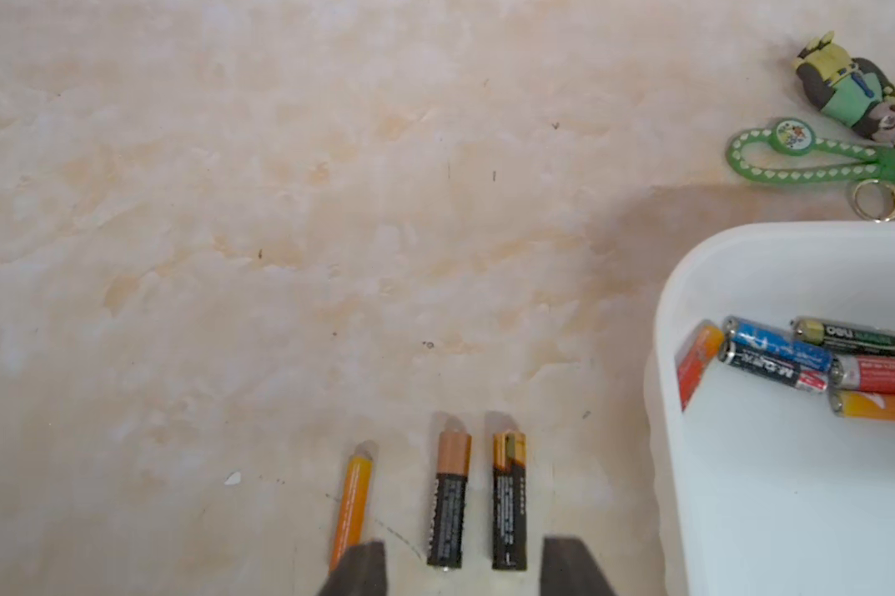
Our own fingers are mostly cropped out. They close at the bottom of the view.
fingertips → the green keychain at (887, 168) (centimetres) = 32
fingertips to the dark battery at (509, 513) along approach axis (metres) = 0.09
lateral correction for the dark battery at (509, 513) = right
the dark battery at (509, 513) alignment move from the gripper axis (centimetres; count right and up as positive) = (2, -10)
